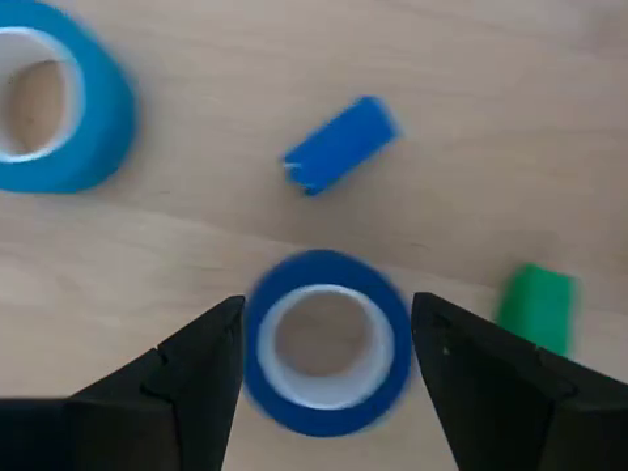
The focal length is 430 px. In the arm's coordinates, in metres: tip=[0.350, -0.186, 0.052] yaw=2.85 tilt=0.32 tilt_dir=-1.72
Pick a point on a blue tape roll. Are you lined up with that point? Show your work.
Blue tape roll: at (315, 267)
Going straight down, the gripper lands at: (322, 291)
Offset right in the image ≈ -0.002 m
Offset up in the image ≈ 0.008 m
Image right, in the arm's axes = (cos(yaw), sin(yaw)) = (cos(2.85), sin(2.85)) = (-0.958, 0.287)
Image up, in the arm's axes = (-sin(yaw), cos(yaw)) = (-0.287, -0.958)
Move = offset right * image right + offset up * image up = -0.002 * (-0.958, 0.287) + 0.008 * (-0.287, -0.958) = (0.000, -0.008) m
New position = tip + move = (0.350, -0.186) + (0.000, -0.008) = (0.350, -0.194) m
Distance to move = sqrt(0.000^2 + (-0.008)^2) = 0.008 m
Lined up (within 0.02 m)? 0.008 < 0.02, so yes
